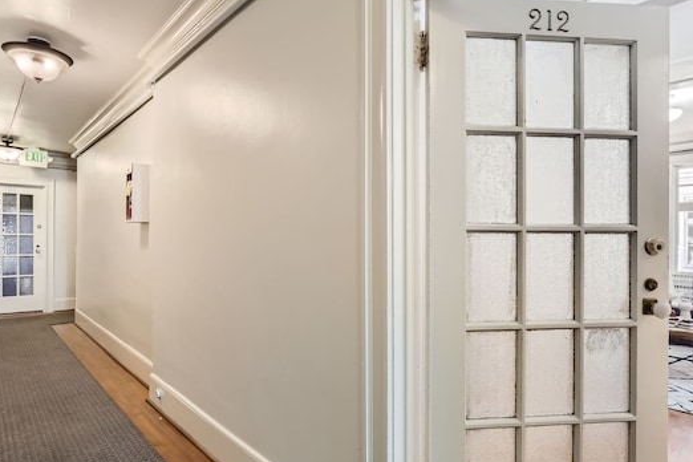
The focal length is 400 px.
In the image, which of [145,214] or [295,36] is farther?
[145,214]

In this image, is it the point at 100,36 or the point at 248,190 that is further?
the point at 100,36

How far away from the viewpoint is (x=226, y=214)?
82.5 inches

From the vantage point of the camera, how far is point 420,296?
1.36 m

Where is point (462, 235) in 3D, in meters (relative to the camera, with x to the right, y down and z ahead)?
(0.40, 0.02, 1.38)

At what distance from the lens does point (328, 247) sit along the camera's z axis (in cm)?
150

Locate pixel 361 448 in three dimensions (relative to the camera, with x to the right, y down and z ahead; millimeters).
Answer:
(51, 733, 1313)

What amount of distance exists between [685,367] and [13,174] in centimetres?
884

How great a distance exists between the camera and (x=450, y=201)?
138 cm

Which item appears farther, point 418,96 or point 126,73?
point 126,73

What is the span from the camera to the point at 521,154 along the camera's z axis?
56.8 inches

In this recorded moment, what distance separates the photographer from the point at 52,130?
4.99m

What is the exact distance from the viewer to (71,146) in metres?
5.88

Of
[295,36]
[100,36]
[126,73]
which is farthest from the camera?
[126,73]

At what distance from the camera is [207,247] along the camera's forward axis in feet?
7.41

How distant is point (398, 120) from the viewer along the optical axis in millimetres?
1298

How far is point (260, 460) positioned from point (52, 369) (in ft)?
9.64

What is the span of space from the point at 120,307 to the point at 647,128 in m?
4.25

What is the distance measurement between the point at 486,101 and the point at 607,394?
3.83 ft

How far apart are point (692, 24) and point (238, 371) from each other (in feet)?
11.8

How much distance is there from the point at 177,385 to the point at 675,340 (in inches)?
213

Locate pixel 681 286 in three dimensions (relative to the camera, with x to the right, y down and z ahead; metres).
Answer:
(4.69, 0.78, 5.49)

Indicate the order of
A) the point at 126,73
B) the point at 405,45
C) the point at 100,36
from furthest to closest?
the point at 126,73
the point at 100,36
the point at 405,45
